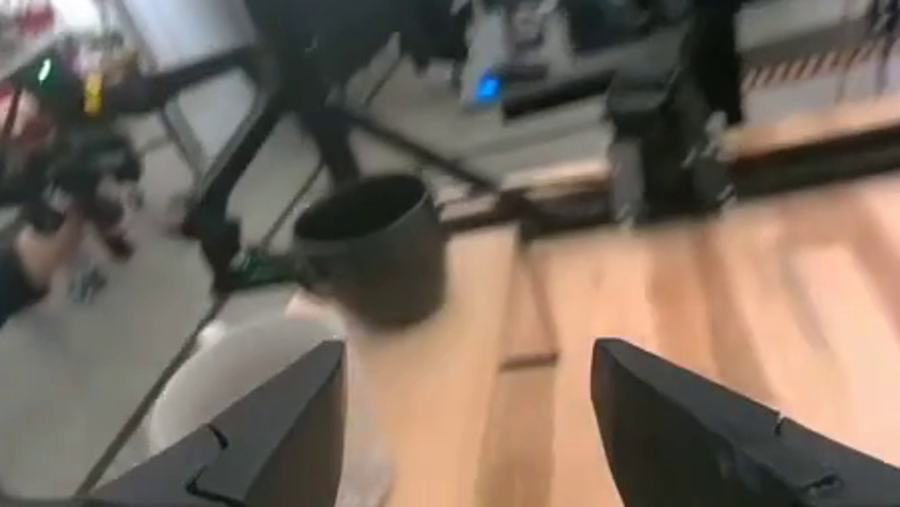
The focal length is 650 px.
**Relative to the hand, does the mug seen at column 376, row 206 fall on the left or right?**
Left, as far as I can tell.

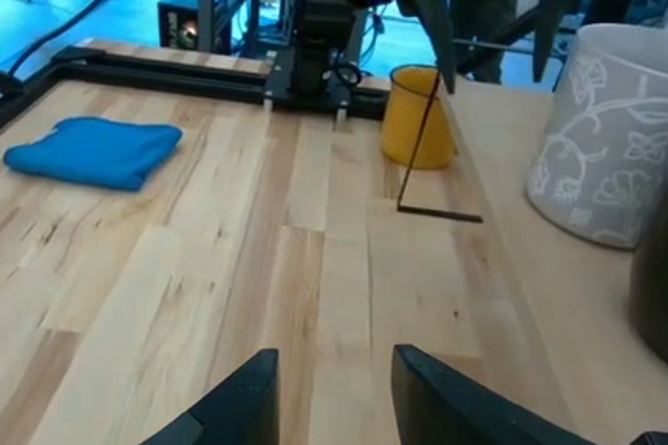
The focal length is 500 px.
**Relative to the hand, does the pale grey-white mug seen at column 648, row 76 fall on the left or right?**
Right, as far as I can tell.

